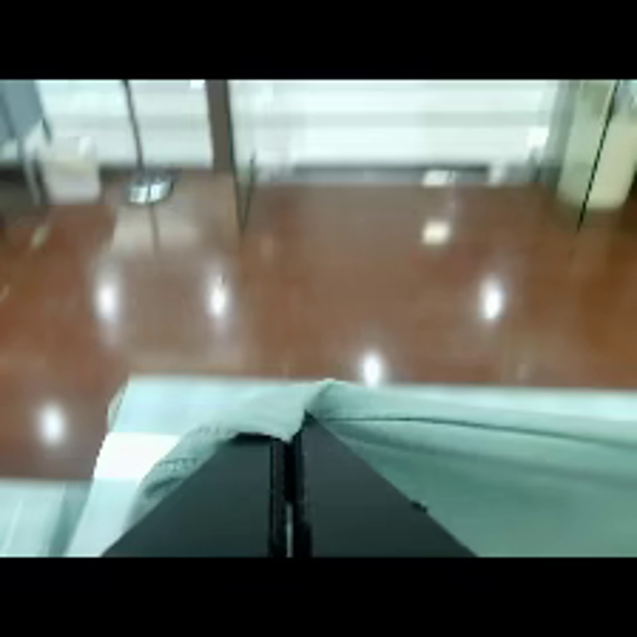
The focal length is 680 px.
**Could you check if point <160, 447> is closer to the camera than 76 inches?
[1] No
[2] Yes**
2

